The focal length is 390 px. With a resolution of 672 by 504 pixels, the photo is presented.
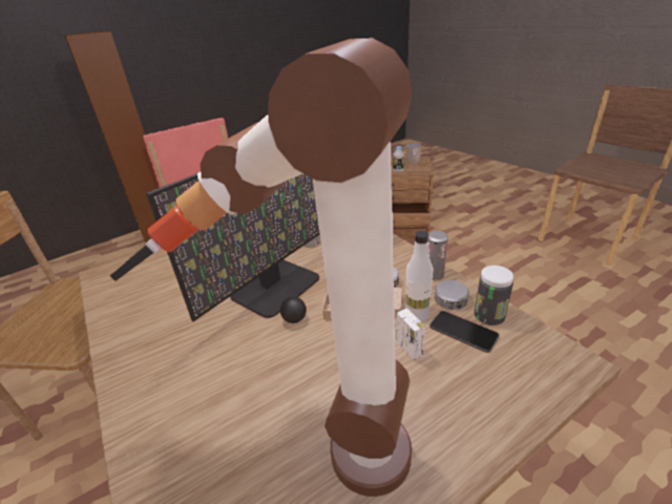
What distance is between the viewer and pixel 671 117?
2.00 m

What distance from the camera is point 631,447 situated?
51.51 inches

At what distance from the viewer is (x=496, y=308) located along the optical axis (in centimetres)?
88.3

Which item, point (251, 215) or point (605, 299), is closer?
point (251, 215)

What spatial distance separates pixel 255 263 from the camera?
99.7cm

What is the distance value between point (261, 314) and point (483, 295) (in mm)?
542

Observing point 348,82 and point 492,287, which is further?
point 492,287

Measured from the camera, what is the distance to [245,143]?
50.2 centimetres

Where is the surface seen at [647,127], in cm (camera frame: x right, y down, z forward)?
(169.2, -67.6, 209.9)

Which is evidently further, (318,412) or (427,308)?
(427,308)

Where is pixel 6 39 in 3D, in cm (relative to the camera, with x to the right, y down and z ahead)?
(-176.1, -113.7, 206.6)

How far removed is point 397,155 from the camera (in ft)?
7.47

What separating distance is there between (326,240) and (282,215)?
632mm

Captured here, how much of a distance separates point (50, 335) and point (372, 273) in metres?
1.34

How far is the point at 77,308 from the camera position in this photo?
1.40 metres

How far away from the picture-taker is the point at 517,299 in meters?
1.97

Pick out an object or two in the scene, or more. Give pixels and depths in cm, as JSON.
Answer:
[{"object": "ball", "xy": [293, 310], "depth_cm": 93.0}, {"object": "jar", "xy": [494, 295], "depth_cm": 86.6}, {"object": "can", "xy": [452, 294], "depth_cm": 97.1}, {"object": "phone", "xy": [465, 331], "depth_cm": 89.8}]

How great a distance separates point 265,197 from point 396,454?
46.7 centimetres
